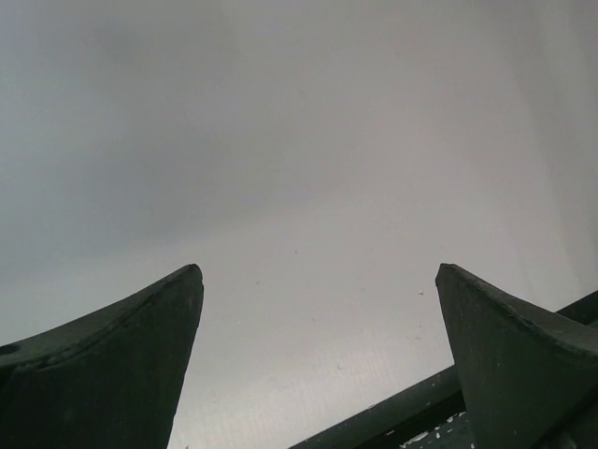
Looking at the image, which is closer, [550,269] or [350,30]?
[350,30]

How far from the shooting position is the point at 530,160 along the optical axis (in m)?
0.405

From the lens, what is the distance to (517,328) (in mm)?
87

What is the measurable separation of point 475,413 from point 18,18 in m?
0.342

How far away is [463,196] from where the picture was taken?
0.372 metres

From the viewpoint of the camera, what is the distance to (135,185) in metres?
0.284

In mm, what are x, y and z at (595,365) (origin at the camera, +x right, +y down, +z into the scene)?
(48, 23, 61)

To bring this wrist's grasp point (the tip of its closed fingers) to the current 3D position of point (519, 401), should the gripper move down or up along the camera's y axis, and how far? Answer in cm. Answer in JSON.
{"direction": "down", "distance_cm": 2.1}

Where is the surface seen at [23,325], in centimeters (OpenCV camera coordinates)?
(-16.8, 6.2, 25.4)

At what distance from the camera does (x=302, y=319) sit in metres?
0.309

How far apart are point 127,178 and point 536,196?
385 millimetres

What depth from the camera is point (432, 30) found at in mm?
384

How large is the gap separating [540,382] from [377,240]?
10.29 inches

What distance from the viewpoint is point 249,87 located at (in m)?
0.318

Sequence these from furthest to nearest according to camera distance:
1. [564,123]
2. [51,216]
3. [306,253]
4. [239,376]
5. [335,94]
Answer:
1. [564,123]
2. [335,94]
3. [306,253]
4. [239,376]
5. [51,216]

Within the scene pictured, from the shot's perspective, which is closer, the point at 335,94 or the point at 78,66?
the point at 78,66

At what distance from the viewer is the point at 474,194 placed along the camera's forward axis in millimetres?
376

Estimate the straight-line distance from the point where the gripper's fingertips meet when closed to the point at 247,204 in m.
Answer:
0.167

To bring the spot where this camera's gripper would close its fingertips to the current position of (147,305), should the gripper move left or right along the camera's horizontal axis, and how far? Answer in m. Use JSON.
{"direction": "left", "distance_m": 0.047}

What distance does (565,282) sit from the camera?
40.3 centimetres

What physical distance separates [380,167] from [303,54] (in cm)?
11.5

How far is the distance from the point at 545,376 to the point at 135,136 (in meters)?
0.282

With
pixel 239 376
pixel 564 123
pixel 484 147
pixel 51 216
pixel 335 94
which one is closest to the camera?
pixel 51 216

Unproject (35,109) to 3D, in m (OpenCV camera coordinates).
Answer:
(-0.171, -0.074, 0.270)

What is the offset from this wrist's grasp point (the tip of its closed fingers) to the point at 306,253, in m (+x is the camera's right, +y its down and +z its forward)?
(-0.002, 0.005, 0.167)

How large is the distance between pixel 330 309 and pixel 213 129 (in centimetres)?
16.4
